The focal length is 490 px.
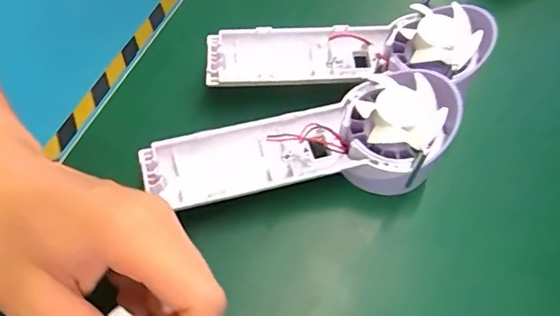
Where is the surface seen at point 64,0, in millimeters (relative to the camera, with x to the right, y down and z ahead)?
(-949, -689, 2144)

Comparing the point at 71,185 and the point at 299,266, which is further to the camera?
the point at 299,266

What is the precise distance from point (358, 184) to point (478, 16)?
5.22 inches

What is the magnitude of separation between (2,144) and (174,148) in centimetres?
8.4

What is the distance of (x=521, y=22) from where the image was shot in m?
0.46

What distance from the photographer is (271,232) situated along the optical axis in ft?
0.95

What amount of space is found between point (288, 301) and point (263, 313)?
1.6 cm

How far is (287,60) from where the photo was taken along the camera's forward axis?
1.087 feet

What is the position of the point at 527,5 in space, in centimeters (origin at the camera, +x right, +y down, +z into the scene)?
(22.7, -14.0, 44.8)

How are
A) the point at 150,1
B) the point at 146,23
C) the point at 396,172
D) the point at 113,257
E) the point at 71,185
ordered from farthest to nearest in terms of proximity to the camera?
the point at 150,1, the point at 146,23, the point at 396,172, the point at 71,185, the point at 113,257

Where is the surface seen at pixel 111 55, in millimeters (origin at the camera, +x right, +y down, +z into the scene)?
(-690, -419, 1997)

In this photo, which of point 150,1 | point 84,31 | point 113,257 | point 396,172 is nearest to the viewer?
point 113,257

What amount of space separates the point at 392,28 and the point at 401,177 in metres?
0.11

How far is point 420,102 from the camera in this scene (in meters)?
0.27

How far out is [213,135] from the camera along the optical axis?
0.27 m

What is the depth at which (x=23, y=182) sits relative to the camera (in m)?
0.21

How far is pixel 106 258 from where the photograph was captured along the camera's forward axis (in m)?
0.19

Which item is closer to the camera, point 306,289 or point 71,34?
point 306,289

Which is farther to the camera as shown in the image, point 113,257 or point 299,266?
point 299,266

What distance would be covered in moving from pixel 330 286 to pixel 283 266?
2.9 centimetres

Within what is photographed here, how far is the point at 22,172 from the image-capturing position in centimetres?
21.9

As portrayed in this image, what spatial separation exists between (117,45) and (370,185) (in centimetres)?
193.1

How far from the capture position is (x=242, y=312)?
280mm
